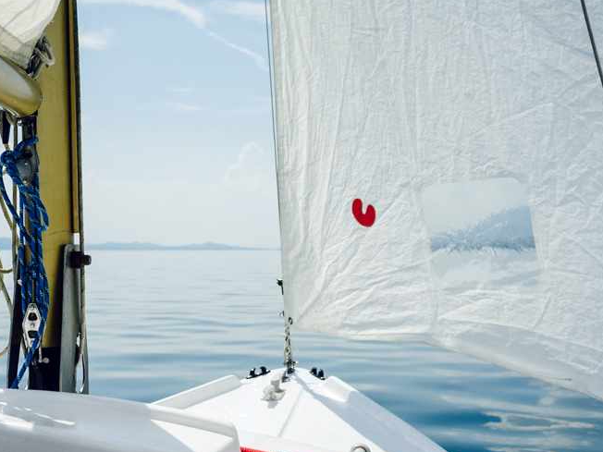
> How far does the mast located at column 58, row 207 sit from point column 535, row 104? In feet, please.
Around 3.9ft.
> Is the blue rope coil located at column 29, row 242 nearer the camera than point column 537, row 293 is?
Yes.
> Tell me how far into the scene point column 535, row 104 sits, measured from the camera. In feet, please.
Around 5.3ft.
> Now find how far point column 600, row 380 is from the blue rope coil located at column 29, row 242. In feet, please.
Around 4.2ft.
